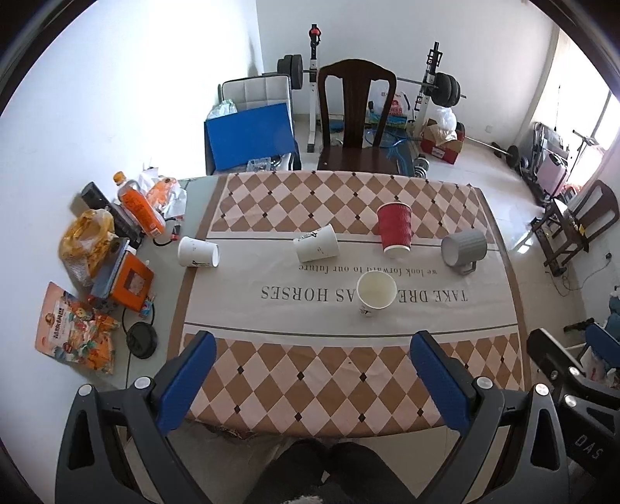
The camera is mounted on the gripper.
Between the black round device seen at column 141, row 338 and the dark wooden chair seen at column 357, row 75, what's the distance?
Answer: Approximately 1433 mm.
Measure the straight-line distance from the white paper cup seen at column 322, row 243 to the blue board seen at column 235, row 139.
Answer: Approximately 941 mm.
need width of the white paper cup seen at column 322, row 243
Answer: Approximately 60 mm.
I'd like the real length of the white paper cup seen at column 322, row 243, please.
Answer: Approximately 91 mm.
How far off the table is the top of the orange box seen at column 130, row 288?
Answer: Approximately 117 mm.
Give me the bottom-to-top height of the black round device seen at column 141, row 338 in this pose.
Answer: Approximately 26 mm.
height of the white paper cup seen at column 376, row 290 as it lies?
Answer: Approximately 89 mm.
